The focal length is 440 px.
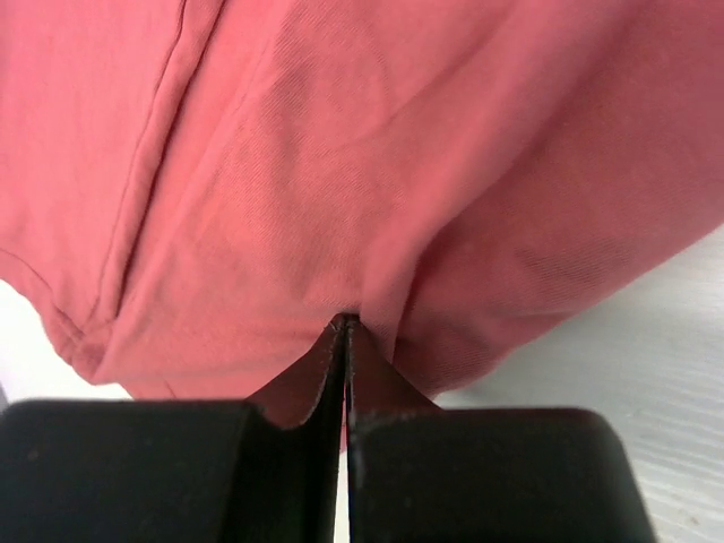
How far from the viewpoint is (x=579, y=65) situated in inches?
3.57

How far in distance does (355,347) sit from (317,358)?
0.041 ft

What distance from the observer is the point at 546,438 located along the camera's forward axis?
0.107 feet

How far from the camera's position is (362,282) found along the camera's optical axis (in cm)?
13.7

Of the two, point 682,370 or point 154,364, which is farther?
point 154,364

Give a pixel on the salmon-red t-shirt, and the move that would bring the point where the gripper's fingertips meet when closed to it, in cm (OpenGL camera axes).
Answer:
(396, 148), offset (1.6, 5.9, 2.7)

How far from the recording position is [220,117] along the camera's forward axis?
0.493 feet

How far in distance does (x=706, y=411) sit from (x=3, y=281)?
0.363m

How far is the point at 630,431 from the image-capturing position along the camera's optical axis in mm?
113

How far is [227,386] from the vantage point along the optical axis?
0.637 ft

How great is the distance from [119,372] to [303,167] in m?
0.162

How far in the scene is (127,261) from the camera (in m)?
0.201

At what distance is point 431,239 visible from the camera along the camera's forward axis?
0.396ft

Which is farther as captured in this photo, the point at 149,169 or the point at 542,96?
the point at 149,169

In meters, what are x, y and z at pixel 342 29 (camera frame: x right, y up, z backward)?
(-0.007, 0.064, -0.114)

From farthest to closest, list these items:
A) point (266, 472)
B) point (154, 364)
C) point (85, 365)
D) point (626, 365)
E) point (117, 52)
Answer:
point (85, 365)
point (154, 364)
point (117, 52)
point (626, 365)
point (266, 472)

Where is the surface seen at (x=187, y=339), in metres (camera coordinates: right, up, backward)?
(-0.078, -0.028, -0.188)

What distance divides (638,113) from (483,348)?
0.226 feet
